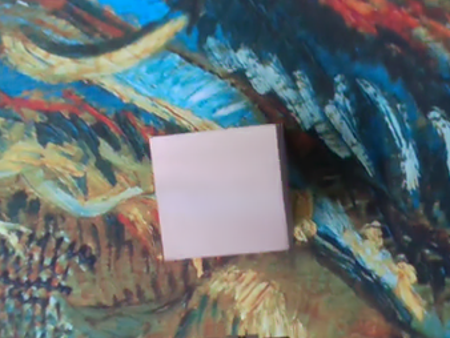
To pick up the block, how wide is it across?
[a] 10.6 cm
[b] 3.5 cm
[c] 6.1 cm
[c] 6.1 cm
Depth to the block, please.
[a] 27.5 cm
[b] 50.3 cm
[a] 27.5 cm
